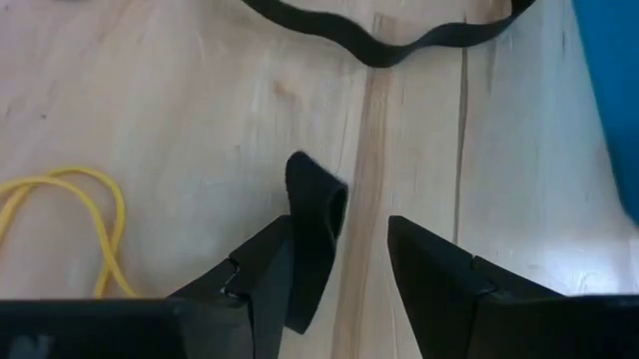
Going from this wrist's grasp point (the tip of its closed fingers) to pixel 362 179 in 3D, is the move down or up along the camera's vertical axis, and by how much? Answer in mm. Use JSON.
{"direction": "up", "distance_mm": 18}

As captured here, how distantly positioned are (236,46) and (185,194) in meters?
0.06

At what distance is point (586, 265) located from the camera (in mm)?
138

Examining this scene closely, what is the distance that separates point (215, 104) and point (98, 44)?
1.84 inches

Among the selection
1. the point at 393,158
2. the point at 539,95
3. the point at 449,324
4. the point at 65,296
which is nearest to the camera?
the point at 449,324

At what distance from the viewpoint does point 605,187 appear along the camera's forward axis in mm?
149

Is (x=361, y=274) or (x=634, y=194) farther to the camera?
(x=634, y=194)

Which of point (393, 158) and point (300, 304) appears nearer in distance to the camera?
point (300, 304)

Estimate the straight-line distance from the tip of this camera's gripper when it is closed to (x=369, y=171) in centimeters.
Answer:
3.0

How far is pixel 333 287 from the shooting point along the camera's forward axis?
11.6cm

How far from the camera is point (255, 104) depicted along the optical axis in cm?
12.4

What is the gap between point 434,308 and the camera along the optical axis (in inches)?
3.03

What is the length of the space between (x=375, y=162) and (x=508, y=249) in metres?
0.07

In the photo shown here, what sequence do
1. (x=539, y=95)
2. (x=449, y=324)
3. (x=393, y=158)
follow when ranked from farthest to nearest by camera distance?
(x=539, y=95) > (x=393, y=158) > (x=449, y=324)

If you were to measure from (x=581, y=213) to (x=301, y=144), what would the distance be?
0.13m

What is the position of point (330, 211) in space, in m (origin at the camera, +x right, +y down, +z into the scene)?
(0.004, 0.011, 0.103)

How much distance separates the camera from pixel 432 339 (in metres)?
0.08

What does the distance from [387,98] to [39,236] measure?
0.13 meters

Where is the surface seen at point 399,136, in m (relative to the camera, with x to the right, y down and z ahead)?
(0.034, -0.017, 0.133)

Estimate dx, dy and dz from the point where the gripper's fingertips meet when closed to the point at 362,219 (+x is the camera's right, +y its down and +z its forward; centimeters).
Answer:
(0.7, -0.2, 1.4)

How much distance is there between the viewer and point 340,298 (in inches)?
4.54

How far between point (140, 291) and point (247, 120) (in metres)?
0.07

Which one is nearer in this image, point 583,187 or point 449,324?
point 449,324

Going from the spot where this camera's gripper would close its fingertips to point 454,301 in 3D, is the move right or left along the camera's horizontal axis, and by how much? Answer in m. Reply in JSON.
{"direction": "right", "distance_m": 0.018}

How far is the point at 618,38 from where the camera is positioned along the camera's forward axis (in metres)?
0.15

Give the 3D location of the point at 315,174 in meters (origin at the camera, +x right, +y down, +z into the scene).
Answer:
(-0.001, -0.001, 0.106)

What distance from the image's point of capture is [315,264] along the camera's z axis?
0.346ft
